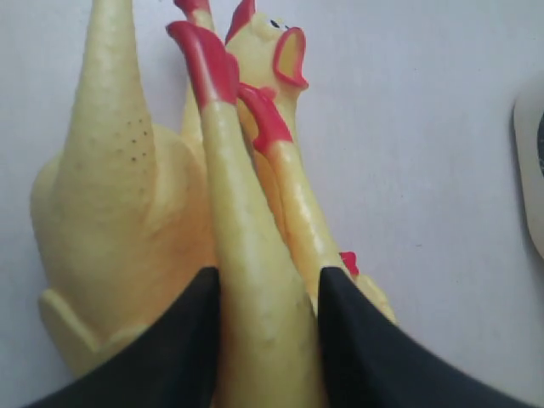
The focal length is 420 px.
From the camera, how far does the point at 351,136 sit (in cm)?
28.2

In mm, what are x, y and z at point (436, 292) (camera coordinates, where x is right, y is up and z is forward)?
(107, -69, 272)

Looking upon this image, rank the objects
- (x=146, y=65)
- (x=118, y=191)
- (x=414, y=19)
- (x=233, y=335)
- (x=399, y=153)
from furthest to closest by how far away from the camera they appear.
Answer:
(x=414, y=19), (x=399, y=153), (x=146, y=65), (x=118, y=191), (x=233, y=335)

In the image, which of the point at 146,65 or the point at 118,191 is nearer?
the point at 118,191

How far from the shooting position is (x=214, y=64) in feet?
0.471

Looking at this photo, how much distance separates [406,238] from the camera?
0.275 m

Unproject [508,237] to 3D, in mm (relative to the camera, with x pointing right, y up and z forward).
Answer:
(164, -36, 292)

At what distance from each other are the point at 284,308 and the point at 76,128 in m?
0.101

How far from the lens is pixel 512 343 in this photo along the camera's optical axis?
276 millimetres

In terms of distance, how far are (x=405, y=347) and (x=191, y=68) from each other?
4.30 inches

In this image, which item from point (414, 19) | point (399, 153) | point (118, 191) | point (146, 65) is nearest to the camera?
point (118, 191)

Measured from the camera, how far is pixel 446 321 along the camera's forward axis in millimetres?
269

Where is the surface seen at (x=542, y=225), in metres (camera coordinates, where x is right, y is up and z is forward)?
(0.181, -0.026, 0.281)

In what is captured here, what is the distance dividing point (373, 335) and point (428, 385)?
1.4 centimetres

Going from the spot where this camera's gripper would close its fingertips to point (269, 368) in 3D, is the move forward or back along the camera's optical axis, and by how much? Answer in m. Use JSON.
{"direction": "back", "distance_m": 0.028}

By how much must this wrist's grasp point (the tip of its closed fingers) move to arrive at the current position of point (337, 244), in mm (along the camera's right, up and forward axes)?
(43, -5, 143)

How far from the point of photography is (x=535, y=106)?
288mm

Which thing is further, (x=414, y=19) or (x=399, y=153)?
(x=414, y=19)

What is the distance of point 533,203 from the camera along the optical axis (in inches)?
11.36

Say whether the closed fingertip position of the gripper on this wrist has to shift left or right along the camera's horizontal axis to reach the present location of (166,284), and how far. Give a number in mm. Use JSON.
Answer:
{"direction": "left", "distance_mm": 42}

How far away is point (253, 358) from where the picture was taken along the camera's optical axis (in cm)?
9.4

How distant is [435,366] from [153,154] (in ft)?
0.431

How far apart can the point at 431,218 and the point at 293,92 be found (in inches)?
5.25

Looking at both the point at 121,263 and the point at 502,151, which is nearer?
the point at 121,263

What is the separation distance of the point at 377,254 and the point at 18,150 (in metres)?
0.217

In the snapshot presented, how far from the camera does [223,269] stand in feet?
0.358

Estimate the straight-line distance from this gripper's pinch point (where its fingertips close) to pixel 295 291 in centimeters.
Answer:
1.8
